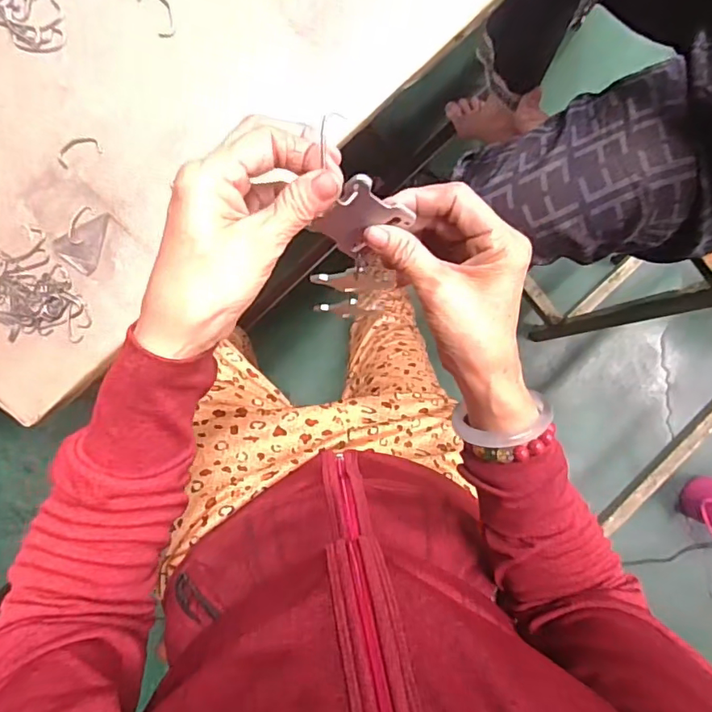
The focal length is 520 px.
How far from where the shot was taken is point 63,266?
16.53 inches

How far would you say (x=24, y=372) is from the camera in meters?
0.418

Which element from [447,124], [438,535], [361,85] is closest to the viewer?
[438,535]

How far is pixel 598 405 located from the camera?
1.252 meters

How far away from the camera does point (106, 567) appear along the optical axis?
0.300m

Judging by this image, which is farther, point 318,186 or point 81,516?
point 81,516

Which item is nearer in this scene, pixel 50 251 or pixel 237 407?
pixel 50 251

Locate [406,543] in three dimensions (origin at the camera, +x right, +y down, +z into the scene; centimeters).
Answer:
(3.9, 14.5, 38.5)

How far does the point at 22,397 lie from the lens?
0.416 meters

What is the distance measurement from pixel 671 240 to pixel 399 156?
647 millimetres

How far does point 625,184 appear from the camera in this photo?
527 mm

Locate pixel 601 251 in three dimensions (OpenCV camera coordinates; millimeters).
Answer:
(275, -115, 584)

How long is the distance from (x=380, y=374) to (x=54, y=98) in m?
0.420

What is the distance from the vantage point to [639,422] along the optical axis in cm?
128.3

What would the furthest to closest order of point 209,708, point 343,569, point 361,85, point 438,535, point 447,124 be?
point 447,124, point 361,85, point 438,535, point 343,569, point 209,708

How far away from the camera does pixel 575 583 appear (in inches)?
13.17

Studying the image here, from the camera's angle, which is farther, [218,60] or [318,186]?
[218,60]

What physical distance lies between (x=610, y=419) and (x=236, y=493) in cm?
107.5

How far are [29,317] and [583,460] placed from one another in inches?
47.35

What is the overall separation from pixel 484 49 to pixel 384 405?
72.5 cm

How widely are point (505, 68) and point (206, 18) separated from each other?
24.32 inches

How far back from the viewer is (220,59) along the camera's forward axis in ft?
1.422

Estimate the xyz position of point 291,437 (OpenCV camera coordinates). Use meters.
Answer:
(-0.066, 0.087, 0.536)
